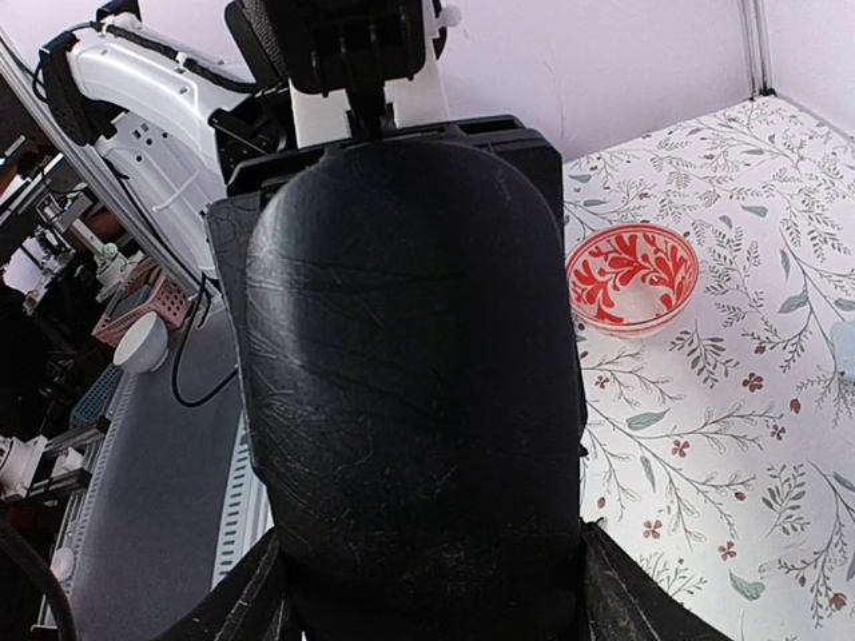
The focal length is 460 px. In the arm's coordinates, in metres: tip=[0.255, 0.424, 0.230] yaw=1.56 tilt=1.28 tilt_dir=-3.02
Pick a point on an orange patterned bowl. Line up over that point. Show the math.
Orange patterned bowl: pixel (631, 273)
Going straight down, the gripper lands at: (435, 550)
Error right in the picture ≈ 0.109 m
Error up in the picture ≈ 0.269 m
Picture right, in the arm's axes = (cos(yaw), sin(yaw)) = (cos(1.56), sin(1.56)) = (0.011, 1.000)
Picture up, in the arm's axes = (-sin(yaw), cos(yaw)) = (-1.000, 0.011)
Move = error right × picture right + error up × picture up = 0.109 × (0.011, 1.000) + 0.269 × (-1.000, 0.011) = (-0.268, 0.112) m
Goal = tip + move = (0.255, 0.424) + (-0.268, 0.112) = (-0.013, 0.536) m
Length of the move = √((-0.268)² + 0.112²) = 0.290 m
Already lined up (within 0.02 m)? 0.290 ≥ 0.02, so no
